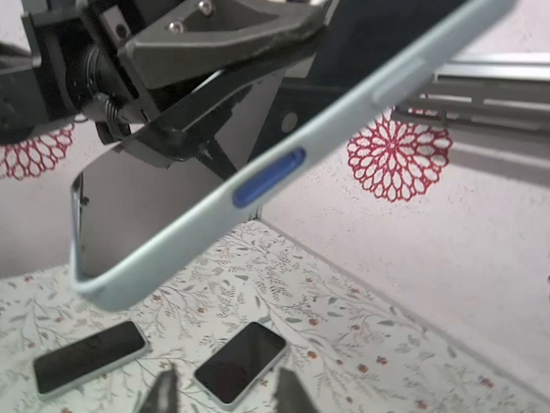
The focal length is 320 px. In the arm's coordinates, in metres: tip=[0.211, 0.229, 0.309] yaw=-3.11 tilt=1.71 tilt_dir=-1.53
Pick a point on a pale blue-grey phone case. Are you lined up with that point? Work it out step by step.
Pale blue-grey phone case: pixel (269, 184)
Going straight down, the gripper lands at: (225, 389)
Error right in the picture ≈ 0.008 m
Error up in the picture ≈ 0.001 m
Picture right, in the arm's axes = (cos(yaw), sin(yaw)) = (cos(-3.11), sin(-3.11)) = (-1.000, -0.032)
Picture up, in the arm's axes = (-sin(yaw), cos(yaw)) = (0.032, -1.000)
Move = error right · picture right + error up · picture up = 0.008 · (-1.000, -0.032) + 0.001 · (0.032, -1.000) = (-0.008, -0.001) m
Goal = tip + move = (0.211, 0.229) + (-0.008, -0.001) = (0.203, 0.228) m
Distance to move = √((-0.008)² + (-0.001)²) = 0.008 m
Lined up (within 0.02 m)? 0.008 < 0.02, so yes
